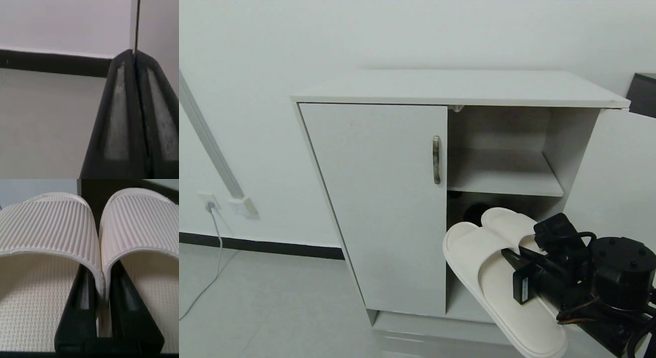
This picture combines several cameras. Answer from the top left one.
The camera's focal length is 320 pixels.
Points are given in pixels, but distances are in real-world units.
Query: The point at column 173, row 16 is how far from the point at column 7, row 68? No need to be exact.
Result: 62 centimeters
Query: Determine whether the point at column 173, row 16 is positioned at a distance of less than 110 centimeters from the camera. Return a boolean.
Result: true
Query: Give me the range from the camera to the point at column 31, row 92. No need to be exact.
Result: 90 centimeters
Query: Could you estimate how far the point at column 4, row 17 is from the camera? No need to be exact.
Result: 84 centimeters
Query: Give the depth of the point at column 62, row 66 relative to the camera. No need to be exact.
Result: 92 centimeters
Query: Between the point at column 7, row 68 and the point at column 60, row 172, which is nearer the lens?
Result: the point at column 60, row 172
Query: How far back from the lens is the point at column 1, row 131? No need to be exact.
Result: 82 centimeters
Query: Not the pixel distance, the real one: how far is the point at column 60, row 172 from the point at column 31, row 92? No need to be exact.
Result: 26 centimeters
